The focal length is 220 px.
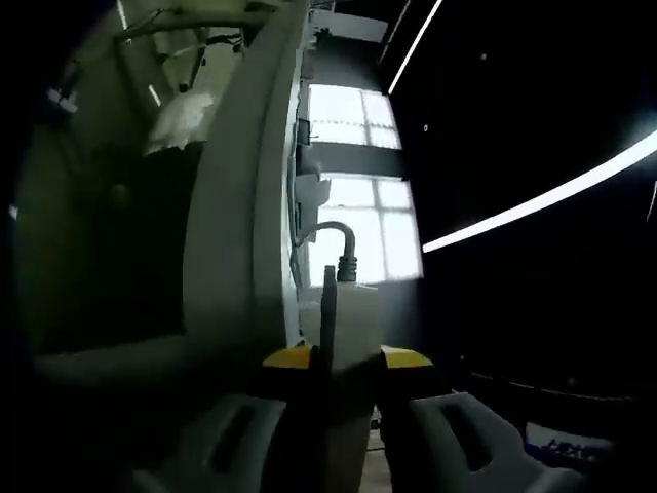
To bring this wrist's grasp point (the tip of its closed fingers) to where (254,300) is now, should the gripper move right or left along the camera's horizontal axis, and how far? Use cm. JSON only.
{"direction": "left", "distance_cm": 6.2}

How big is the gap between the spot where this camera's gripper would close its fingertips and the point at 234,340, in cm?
8.2

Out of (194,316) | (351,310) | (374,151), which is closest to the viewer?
(351,310)

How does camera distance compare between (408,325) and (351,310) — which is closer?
(351,310)

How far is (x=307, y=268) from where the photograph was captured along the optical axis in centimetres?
291.9

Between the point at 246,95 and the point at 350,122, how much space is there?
3.965 m

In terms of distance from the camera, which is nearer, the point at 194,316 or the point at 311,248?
the point at 194,316

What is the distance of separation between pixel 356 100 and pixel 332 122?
0.915 metres

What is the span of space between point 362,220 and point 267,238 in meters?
3.112

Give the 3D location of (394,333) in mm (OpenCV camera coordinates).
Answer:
(783, 1311, 3030)

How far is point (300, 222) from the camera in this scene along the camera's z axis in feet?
4.507

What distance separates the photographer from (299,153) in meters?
2.618

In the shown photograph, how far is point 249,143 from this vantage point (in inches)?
6.44

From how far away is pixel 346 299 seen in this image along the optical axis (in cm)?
9.9

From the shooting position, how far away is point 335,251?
3.056 m

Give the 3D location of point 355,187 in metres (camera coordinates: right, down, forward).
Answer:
(0.199, -0.927, 3.299)

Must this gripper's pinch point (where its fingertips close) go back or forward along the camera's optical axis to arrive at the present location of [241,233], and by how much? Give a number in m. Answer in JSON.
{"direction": "forward", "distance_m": 0.027}

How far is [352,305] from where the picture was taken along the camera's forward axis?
0.324ft

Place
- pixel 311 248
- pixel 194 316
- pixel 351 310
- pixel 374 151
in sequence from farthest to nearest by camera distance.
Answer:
pixel 374 151 > pixel 311 248 > pixel 194 316 > pixel 351 310

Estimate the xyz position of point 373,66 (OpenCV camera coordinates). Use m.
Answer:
(0.752, -4.500, 3.958)

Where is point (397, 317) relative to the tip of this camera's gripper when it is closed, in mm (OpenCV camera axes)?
(832, 1026, 2957)

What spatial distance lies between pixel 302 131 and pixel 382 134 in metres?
1.755

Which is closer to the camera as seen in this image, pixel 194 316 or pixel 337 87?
pixel 194 316

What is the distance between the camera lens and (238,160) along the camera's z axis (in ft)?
0.523

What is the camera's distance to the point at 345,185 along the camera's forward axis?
3265 mm

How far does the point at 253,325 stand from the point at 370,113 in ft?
14.667

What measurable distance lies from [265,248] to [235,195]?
5.1 cm
